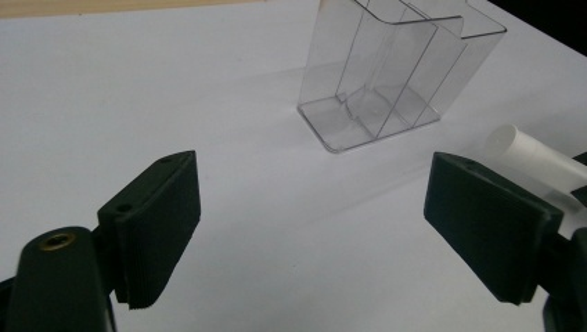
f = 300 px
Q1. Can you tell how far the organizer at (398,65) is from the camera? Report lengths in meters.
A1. 0.177 m

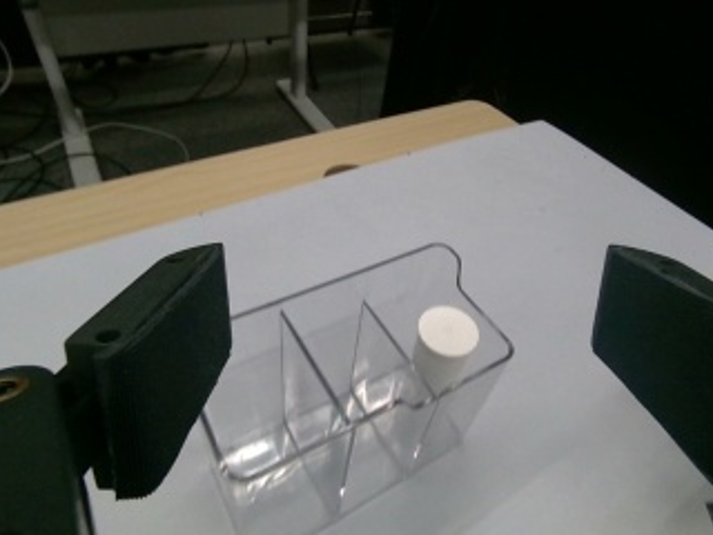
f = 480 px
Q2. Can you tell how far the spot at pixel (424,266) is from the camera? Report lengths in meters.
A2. 0.230 m

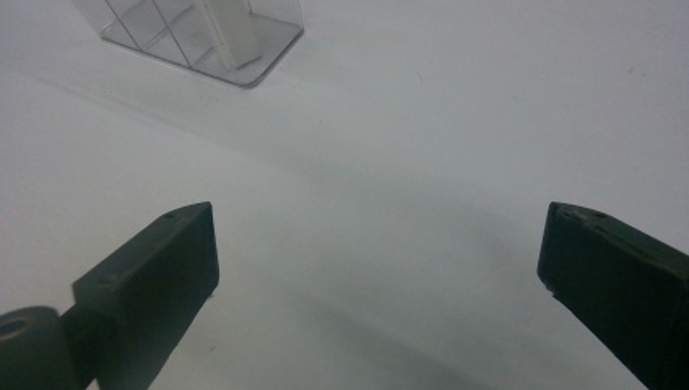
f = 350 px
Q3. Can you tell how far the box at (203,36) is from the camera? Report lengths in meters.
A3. 0.184 m

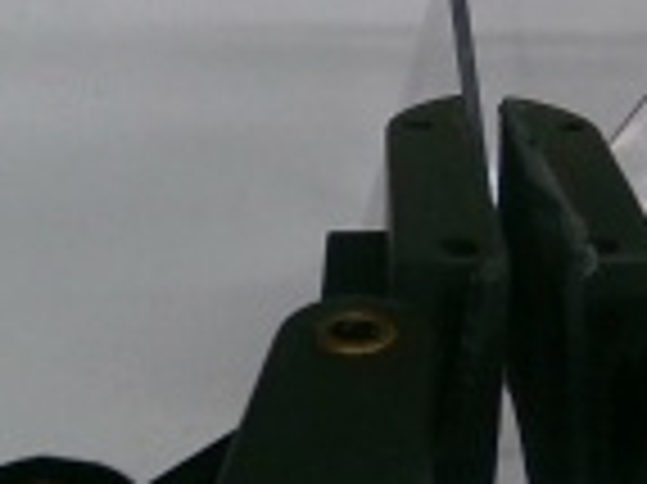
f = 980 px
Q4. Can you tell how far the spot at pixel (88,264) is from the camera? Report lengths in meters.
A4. 0.203 m

